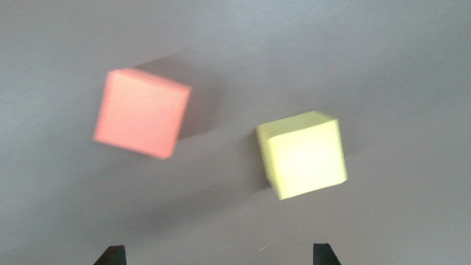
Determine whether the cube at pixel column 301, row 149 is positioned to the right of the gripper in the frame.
yep
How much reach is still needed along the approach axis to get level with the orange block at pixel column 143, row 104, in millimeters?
about 111 mm
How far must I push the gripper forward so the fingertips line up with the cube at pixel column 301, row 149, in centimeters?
about 12.6 cm
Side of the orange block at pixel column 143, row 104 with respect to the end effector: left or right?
left
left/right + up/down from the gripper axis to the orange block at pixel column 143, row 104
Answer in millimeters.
69 mm to the left, 72 mm up
